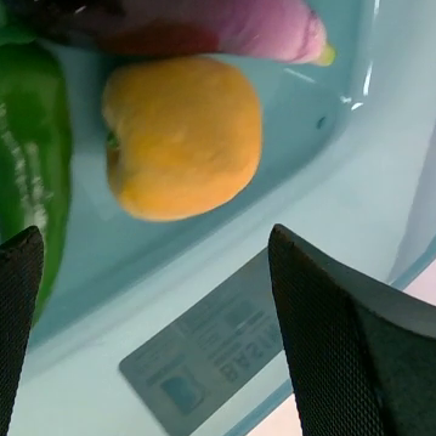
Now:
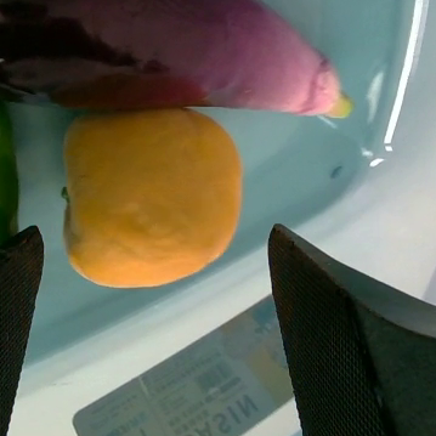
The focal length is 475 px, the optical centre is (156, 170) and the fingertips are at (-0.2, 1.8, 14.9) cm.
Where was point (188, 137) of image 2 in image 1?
[217, 75]
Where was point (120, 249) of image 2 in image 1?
[171, 177]
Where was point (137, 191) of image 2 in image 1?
[182, 122]
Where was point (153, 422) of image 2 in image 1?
[193, 358]
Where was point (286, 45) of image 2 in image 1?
out of view
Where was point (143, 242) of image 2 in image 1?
[190, 169]
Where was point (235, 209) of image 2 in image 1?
[259, 137]
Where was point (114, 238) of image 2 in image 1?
[165, 167]
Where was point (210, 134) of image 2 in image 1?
[233, 72]
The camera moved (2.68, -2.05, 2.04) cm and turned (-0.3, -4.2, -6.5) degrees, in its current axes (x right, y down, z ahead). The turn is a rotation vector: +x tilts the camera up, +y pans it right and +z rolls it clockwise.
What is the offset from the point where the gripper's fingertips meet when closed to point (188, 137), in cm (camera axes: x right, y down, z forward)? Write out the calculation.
Same point in image 1: (217, 75)
Lens distortion: small
With the camera's turn undone = (217, 75) rotated by (0.3, 4.2, 6.5) degrees = (264, 81)
Disparity in x = 264 - 188 = 76 px
Pixels from centre = 264 - 156 = 108 px
Depth = (focal length × move right - pixels from centre × move ahead) / disparity = (475 × 2.68 - 108 × 2.04) / 76 = (1273 - 220.32) / 76 = 1052.68 / 76 = 13.9 cm
Right of the camera = (x - centre x) × depth / focal length = (188 - 156) × 13.9 / 475 = 0.9 cm
Down from the camera = (y - centre y) × depth / focal length = (137 - 170) × 13.9 / 475 = -1.0 cm
From the fingertips = (right, down, depth) - fingertips = (0.9, -1.0, 13.9) - (-0.2, 1.8, 14.9) = (1.1, -2.8, -1.0) cm
Between the fingers? no
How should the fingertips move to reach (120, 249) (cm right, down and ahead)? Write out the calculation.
Same point in image 1: (171, 177)
Lens distortion: small
With the camera's turn undone = (171, 177) rotated by (0.3, 4.2, 6.5) degrees = (205, 178)
Disparity in x = 205 - 120 = 85 px
Pixels from centre = 205 - 156 = 49 px
Depth = (focal length × move right - pixels from centre × move ahead) / disparity = (475 × 2.68 - 49 × 2.04) / 85 = (1273 - 99.96) / 85 = 1173.04 / 85 = 13.8 cm
Right of the camera = (x - centre x) × depth / focal length = (120 - 156) × 13.8 / 475 = -1.0 cm
Down from the camera = (y - centre y) × depth / focal length = (249 - 170) × 13.8 / 475 = 2.3 cm
From the fingertips = (right, down, depth) - fingertips = (-1.0, 2.3, 13.8) - (-0.2, 1.8, 14.9) = (-0.8, 0.5, -1.1) cm
Between the fingers? yes
